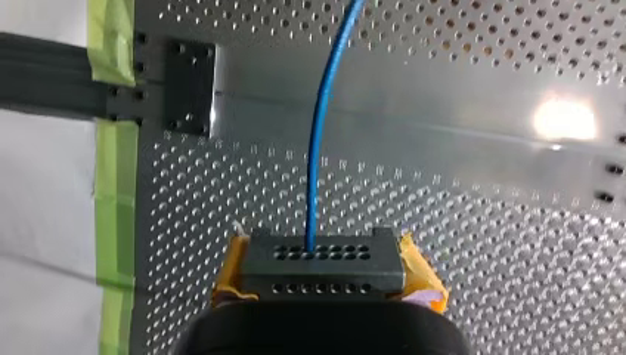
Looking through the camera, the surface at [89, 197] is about 53 centimetres away.
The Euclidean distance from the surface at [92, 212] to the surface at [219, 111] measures 21 centimetres.
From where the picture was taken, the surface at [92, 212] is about 54 centimetres away.
